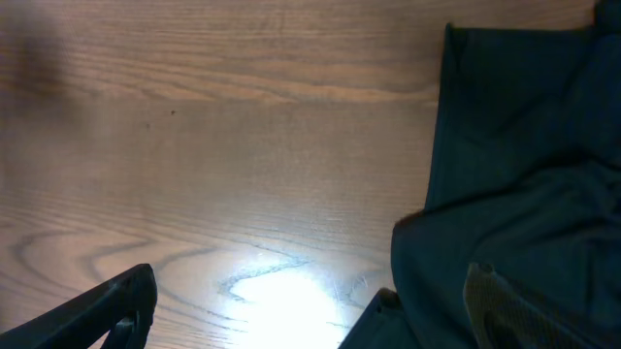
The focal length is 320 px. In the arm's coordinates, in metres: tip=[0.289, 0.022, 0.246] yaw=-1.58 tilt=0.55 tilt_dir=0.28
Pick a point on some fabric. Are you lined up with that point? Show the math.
Fabric: at (520, 214)
Where the gripper would land: (348, 228)
Offset right in the picture: about 0.172 m
Offset up in the picture: about 0.017 m
Picture right, in the arm's axes = (cos(yaw), sin(yaw)) = (cos(-1.58), sin(-1.58)) = (-0.009, -1.000)
Picture up, in the arm's axes = (-sin(yaw), cos(yaw)) = (1.000, -0.009)
Move = offset right * picture right + offset up * picture up = 0.172 * (-0.009, -1.000) + 0.017 * (1.000, -0.009) = (0.015, -0.172) m
New position = tip + move = (0.289, 0.022) + (0.015, -0.172) = (0.304, -0.150) m
Length of the move = sqrt(0.015^2 + (-0.172)^2) = 0.173 m
Lined up (within 0.02 m)? 0.173 >= 0.02, so no
